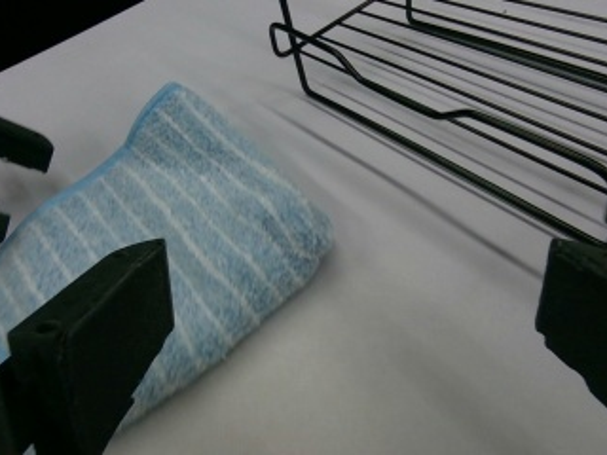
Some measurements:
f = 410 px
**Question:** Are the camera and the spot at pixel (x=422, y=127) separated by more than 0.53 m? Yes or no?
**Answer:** no

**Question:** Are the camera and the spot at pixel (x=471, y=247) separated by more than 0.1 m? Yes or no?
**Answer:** yes

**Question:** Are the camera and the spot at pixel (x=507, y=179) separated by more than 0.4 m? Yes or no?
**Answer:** no

